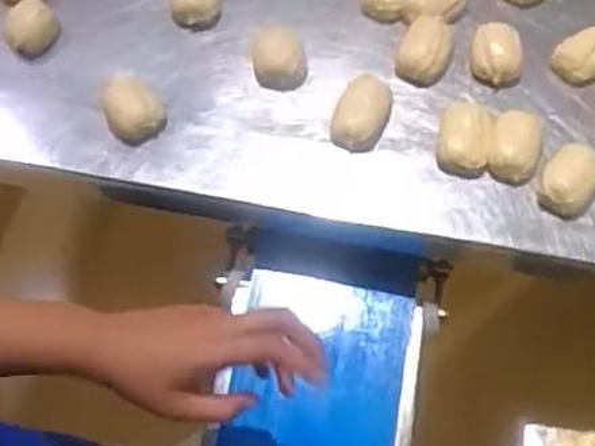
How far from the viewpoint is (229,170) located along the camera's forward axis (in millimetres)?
729

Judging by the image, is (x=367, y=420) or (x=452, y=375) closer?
(x=367, y=420)

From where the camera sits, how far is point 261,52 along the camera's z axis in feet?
2.558

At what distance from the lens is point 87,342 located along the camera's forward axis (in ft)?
1.775

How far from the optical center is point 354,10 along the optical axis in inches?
31.12

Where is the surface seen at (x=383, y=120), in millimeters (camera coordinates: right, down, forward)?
(75, -89, 723)

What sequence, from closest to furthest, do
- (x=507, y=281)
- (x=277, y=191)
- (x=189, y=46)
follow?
(x=277, y=191)
(x=189, y=46)
(x=507, y=281)

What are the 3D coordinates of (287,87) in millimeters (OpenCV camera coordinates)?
(-9, -124, 758)

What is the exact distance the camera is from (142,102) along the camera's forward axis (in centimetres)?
73.1

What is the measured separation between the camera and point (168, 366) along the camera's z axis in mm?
537

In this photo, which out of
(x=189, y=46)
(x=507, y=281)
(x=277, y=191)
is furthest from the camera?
(x=507, y=281)

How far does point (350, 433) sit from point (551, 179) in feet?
0.912

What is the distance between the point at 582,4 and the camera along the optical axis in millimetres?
787

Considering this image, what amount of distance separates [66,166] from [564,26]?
47.6 cm

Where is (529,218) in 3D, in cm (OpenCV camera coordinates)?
(19.3, -0.4, 68.7)

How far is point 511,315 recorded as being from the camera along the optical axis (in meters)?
1.452

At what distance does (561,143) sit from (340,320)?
0.252 meters

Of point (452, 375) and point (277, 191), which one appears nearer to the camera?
point (277, 191)

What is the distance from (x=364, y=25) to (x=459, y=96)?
0.116m

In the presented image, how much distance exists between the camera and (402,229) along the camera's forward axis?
699 millimetres

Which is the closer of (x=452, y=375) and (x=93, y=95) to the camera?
(x=93, y=95)

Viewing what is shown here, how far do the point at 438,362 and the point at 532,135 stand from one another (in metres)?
0.862

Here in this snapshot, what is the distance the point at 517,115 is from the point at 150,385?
0.394 metres
